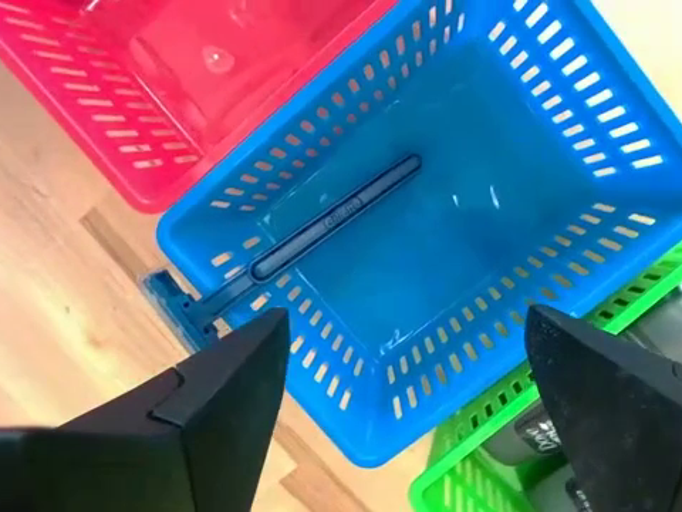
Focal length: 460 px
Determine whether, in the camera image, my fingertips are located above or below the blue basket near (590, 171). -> below
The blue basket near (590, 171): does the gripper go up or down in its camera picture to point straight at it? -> up
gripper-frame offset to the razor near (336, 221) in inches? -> left: 1.0 inches / up: 0.3 inches / forward: 2.8 inches
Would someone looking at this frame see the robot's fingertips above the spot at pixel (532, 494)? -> yes
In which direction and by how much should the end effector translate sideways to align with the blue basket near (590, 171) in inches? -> right: 3.1 inches
